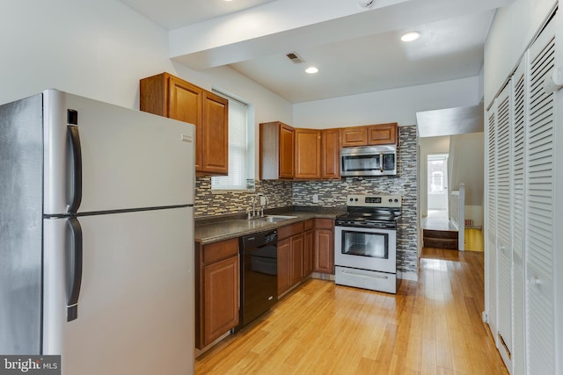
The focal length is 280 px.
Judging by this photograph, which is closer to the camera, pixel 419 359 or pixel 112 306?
pixel 112 306

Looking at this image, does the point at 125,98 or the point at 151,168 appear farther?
the point at 125,98

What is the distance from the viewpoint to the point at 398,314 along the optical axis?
2947mm

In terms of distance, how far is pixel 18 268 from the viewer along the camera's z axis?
125cm

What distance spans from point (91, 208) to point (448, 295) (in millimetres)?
3841

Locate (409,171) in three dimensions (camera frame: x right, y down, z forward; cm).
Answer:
(185, -23, 405)

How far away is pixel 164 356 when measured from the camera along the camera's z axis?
1.64m

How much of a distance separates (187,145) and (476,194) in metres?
7.85

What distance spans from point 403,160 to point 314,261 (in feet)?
6.41

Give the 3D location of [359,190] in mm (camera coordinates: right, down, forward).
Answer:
(1217, 41, 4391)

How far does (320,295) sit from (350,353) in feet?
4.03

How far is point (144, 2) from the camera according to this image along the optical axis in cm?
217

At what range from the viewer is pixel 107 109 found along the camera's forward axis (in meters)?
1.33

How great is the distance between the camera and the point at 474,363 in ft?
6.95

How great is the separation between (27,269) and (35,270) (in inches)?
2.5

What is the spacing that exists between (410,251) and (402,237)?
8.7 inches

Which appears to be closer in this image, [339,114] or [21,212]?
[21,212]

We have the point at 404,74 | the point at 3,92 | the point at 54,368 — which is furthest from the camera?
the point at 404,74

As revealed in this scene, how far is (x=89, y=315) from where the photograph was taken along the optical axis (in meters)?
1.25

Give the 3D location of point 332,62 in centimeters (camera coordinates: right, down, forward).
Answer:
(60, -146, 329)

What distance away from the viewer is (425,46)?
115 inches

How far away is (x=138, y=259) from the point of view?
4.87 feet

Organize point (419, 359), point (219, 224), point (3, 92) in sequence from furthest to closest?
point (219, 224), point (419, 359), point (3, 92)
